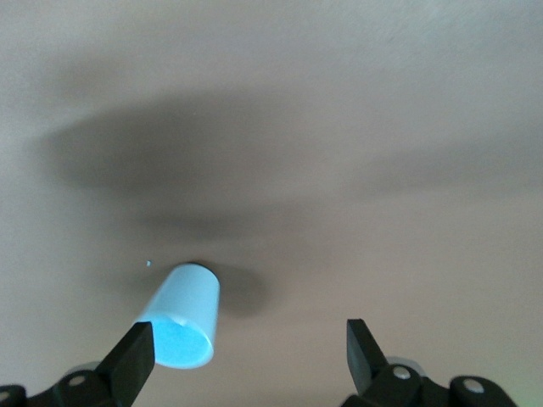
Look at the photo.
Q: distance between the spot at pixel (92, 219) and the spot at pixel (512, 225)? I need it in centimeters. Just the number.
43.4
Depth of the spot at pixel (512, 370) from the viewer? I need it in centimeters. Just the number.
39.6
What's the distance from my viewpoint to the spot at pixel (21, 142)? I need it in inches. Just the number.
13.0
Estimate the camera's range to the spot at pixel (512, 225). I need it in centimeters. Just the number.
31.6
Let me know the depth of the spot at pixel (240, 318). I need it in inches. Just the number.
16.0
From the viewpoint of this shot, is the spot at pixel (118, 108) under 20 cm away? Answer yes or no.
no
